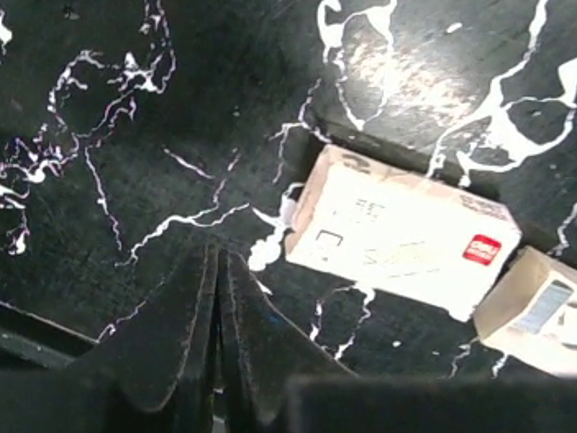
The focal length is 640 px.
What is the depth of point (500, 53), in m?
0.159
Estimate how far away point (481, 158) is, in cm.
17.5
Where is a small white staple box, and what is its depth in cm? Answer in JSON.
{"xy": [384, 227], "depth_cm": 16.7}
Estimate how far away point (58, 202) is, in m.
0.195
